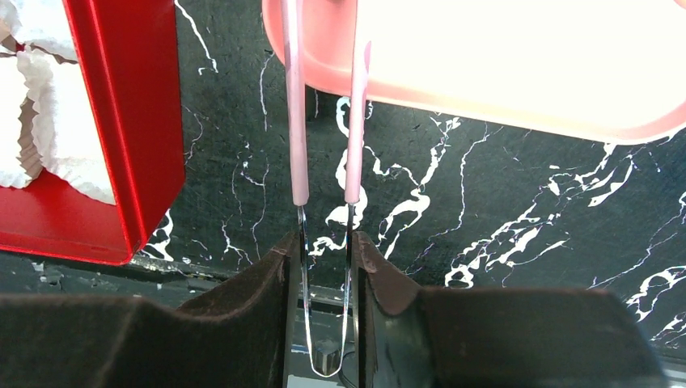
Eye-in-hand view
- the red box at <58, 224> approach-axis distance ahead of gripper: 2.8 centimeters
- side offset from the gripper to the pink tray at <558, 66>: right: 11.5 centimeters
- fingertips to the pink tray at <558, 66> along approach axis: 7.5 centimeters
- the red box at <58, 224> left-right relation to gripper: left
